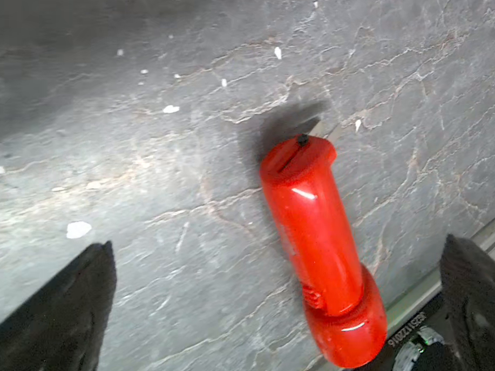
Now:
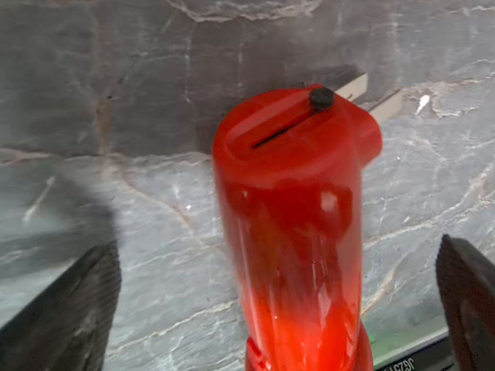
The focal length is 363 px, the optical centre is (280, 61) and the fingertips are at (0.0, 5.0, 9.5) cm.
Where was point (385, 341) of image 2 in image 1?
[397, 301]
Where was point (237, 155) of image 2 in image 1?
[271, 181]
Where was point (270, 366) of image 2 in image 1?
[319, 295]
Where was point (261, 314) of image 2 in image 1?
[308, 271]
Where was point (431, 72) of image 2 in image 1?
[355, 106]
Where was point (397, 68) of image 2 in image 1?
[336, 111]
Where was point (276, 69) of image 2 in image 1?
[277, 133]
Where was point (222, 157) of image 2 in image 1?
[266, 182]
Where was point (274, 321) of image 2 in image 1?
[315, 275]
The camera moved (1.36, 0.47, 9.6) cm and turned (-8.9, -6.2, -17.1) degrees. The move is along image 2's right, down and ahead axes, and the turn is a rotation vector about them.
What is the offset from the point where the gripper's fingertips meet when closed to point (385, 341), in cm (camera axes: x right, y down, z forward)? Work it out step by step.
In image 1: (397, 301)
Lens distortion: small
Without the rotation = (397, 301) rotated by (8.9, 6.2, 17.1) degrees = (364, 260)
Disparity in y = 260 - 341 = -81 px
Pixels from centre = 260 - 61 = 199 px
Depth = (focal length · move down - pixels from centre · move ahead) / disparity = (363 · 0.47 - 199 · 9.6) / (-81) = (170.61 - 1910.4) / (-81) = -1739.79 / (-81) = 21.5 cm
Right of the camera ≈ 6.2 cm
Down from the camera ≈ 15.6 cm
Offset = (right, down, depth) - fingertips = (6.2, 15.6, 21.5) - (0.0, 5.0, 9.5) = (6.2, 10.6, 12.0) cm
Would the fingertips close on that exact spot? no
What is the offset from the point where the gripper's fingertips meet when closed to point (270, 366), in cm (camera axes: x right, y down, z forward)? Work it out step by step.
In image 1: (319, 295)
Lens distortion: small
Without the rotation = (319, 295) rotated by (8.9, 6.2, 17.1) degrees = (296, 230)
Disparity in y = 230 - 366 = -136 px
Pixels from centre = 230 - 61 = 169 px
Depth = (focal length · move down - pixels from centre · move ahead) / disparity = (363 · 0.47 - 169 · 9.6) / (-136) = (170.61 - 1622.4) / (-136) = -1451.79 / (-136) = 10.7 cm
Right of the camera ≈ -0.3 cm
Down from the camera ≈ 8.4 cm
Offset = (right, down, depth) - fingertips = (-0.3, 8.4, 10.7) - (0.0, 5.0, 9.5) = (-0.3, 3.4, 1.2) cm
Would the fingertips close on that exact spot? no
